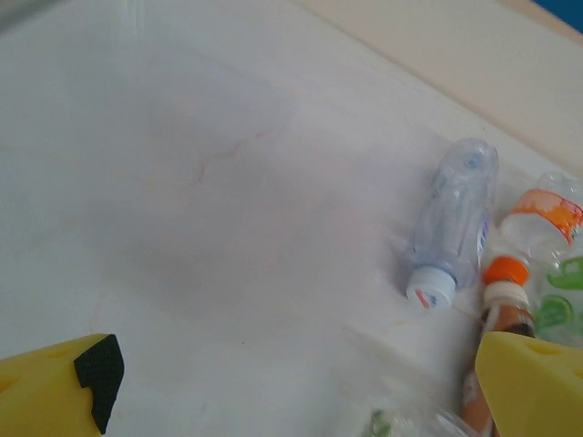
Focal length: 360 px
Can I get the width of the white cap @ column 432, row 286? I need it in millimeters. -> The white cap @ column 432, row 286: about 32 mm.
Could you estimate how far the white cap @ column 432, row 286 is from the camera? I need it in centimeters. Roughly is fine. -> Maybe 25 cm.
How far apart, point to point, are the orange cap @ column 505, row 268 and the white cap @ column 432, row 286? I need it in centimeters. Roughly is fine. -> Roughly 10 cm in a straight line.
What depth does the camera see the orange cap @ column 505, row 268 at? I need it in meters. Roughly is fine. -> Estimated at 0.30 m.
